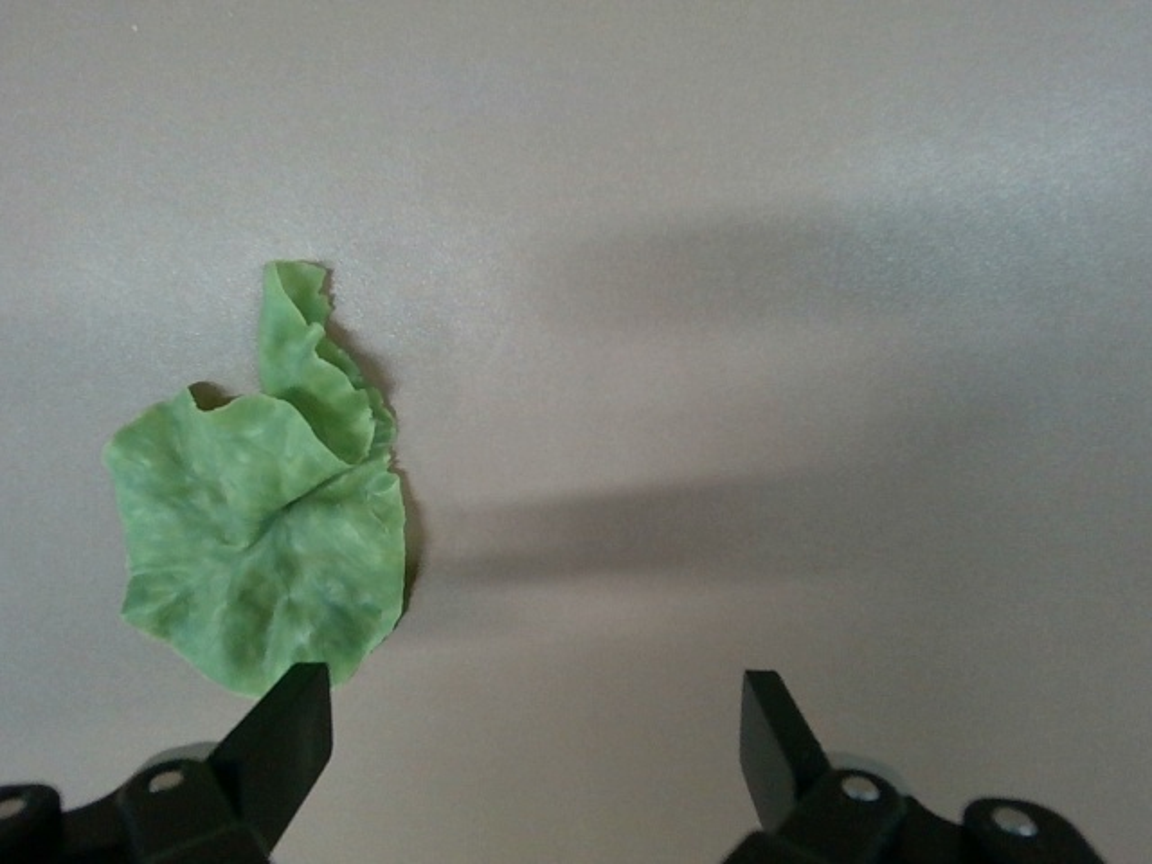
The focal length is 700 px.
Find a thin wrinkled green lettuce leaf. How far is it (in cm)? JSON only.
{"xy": [261, 508], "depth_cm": 22.3}
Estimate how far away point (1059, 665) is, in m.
0.251
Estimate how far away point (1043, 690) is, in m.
0.253
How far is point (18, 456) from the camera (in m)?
0.236
